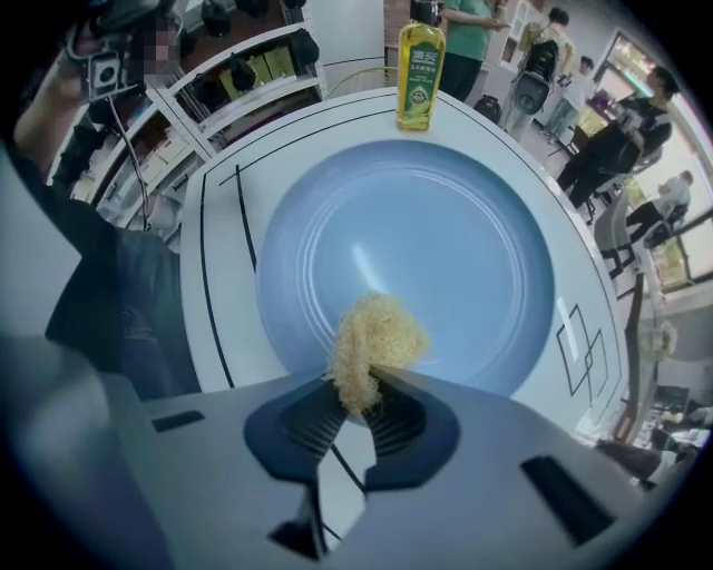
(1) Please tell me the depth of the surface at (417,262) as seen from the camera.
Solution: About 0.143 m from the camera.
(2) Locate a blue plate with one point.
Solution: (423,234)
